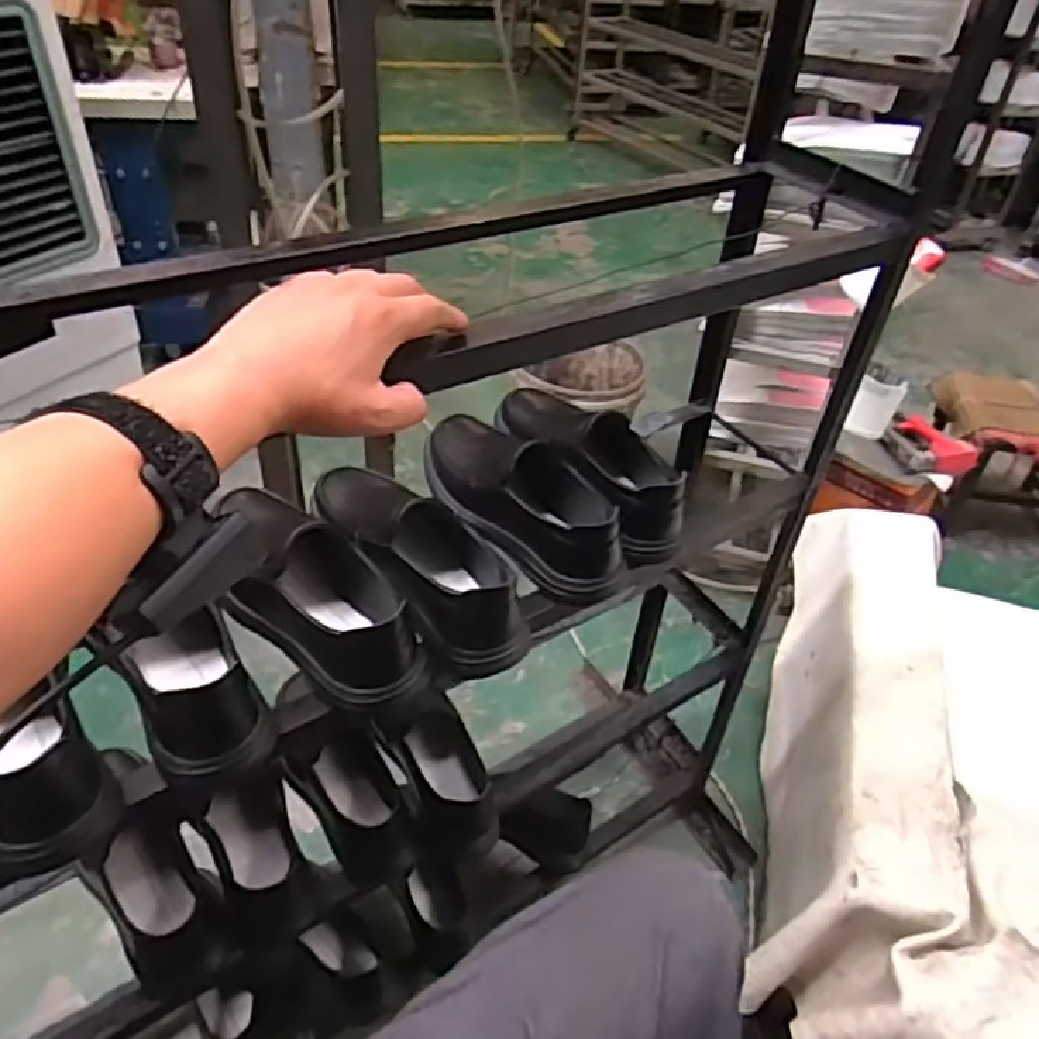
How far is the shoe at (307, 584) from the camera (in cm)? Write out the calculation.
Opposite edges: (215, 507), (422, 684)
Real size parallel to the image plane ~ 23.5 cm
Size in pixels = sqrt((422 - 215)**2 + (684 - 507)**2) = 272 px
Focal length ~ 810 px
Depth = focal length * real size / size in pixels = 810 * 23.5 / 272 = 70.0 cm
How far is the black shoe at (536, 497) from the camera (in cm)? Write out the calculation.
Opposite edges: (436, 423), (619, 584)
Real size parallel to the image plane ~ 24.4 cm
Size in pixels = sqrt((619 - 436)**2 + (584 - 423)**2) = 244 px
Depth = focal length * real size / size in pixels = 810 * 24.4 / 244 = 81.0 cm
